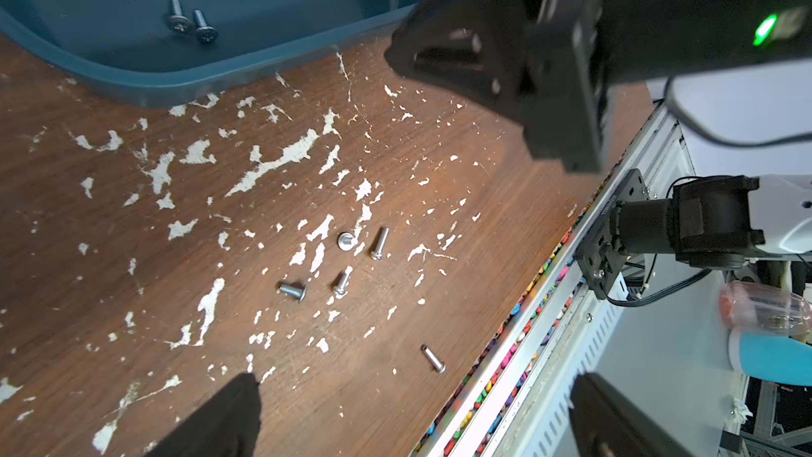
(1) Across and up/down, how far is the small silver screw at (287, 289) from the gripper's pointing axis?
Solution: 7.7 cm left and 5.0 cm down.
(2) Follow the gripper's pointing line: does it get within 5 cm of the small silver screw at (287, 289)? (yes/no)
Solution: No.
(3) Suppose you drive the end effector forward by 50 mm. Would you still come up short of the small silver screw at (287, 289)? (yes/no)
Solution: Yes.
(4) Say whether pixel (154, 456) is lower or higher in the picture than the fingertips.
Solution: Lower.
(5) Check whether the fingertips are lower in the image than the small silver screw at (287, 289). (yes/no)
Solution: Yes.
